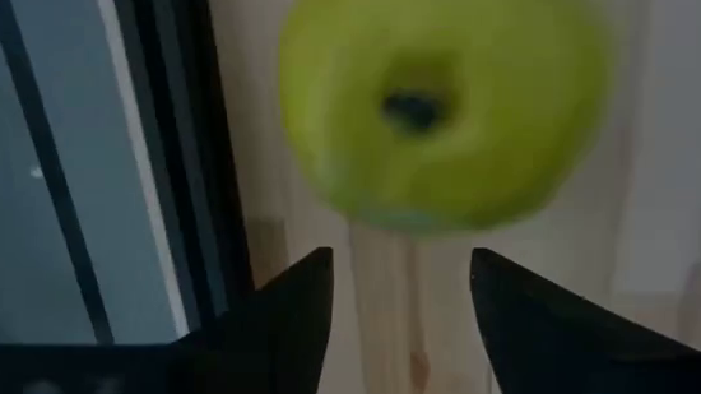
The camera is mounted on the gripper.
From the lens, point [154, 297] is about 0.16 metres away.
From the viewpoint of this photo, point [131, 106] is 0.13 metres away.
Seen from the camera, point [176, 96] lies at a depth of 0.13 metres.
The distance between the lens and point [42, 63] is 0.14 metres.
